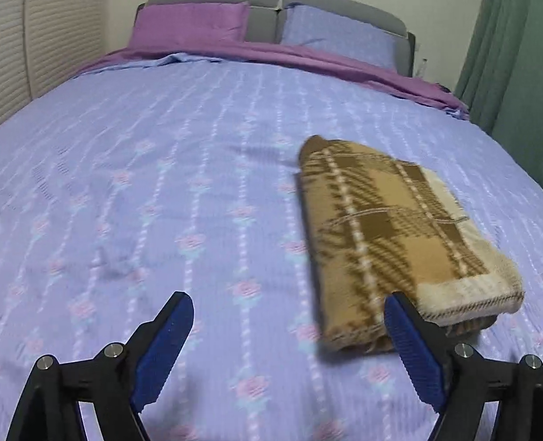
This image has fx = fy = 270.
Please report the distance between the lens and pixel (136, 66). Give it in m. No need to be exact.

0.72 metres

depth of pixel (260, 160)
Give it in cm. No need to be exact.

32 centimetres

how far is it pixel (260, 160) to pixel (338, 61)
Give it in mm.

742 millimetres

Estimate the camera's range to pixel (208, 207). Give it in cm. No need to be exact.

26 centimetres

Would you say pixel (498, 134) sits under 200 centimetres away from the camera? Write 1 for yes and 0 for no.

1

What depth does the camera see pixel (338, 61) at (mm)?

825 millimetres

